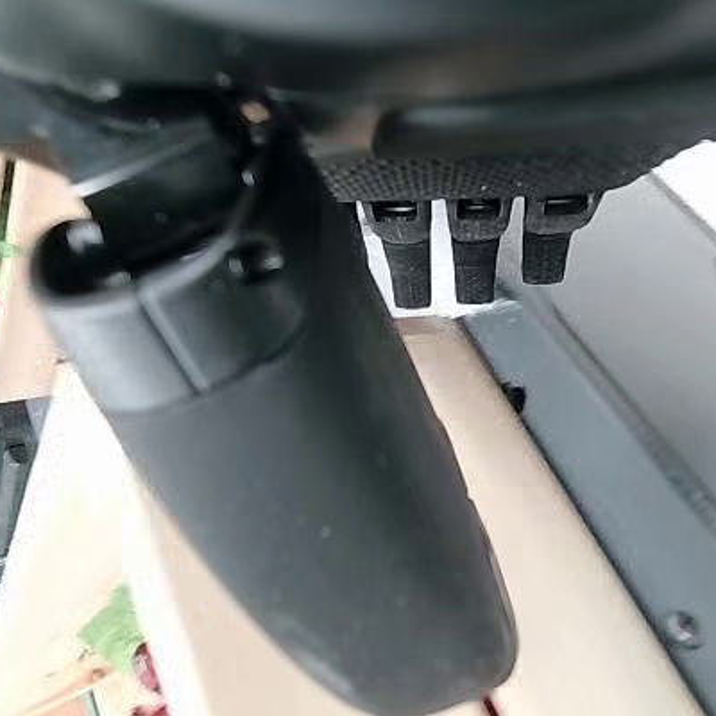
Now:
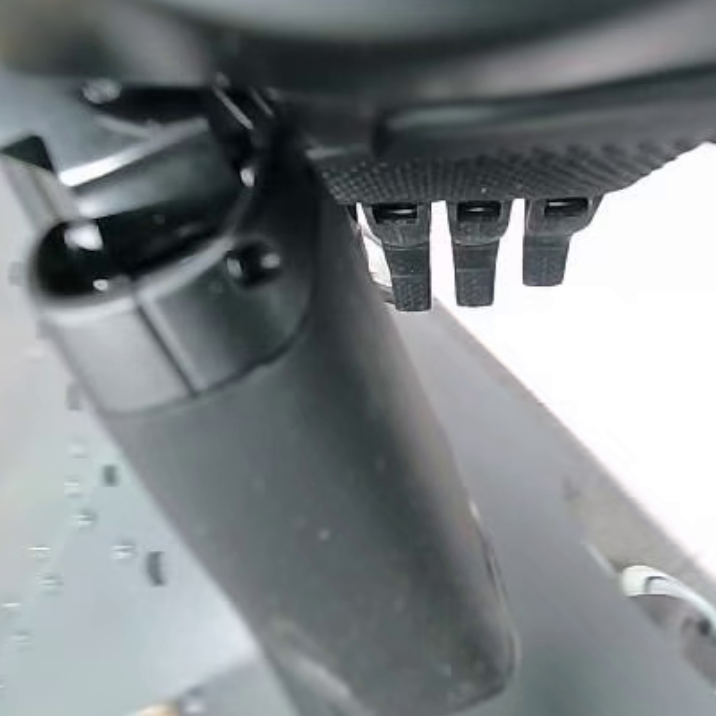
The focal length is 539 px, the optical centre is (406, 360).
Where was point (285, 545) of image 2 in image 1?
on the gripper
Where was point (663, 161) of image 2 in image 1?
on the gripper
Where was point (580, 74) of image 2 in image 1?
on the gripper
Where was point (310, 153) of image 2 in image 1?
on the gripper
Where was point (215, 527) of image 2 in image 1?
on the gripper
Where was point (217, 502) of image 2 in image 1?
on the gripper
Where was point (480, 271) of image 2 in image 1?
on the gripper
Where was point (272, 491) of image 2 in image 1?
on the gripper
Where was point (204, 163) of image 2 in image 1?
on the gripper
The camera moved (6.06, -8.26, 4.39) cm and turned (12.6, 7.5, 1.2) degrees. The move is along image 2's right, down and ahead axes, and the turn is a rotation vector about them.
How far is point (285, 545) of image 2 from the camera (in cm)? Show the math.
Same point in image 1: it moves with the camera, so can't triangulate
Depth ≈ 7.3 cm
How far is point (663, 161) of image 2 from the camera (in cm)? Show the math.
Same point in image 1: it moves with the camera, so can't triangulate
Depth ≈ 7.3 cm
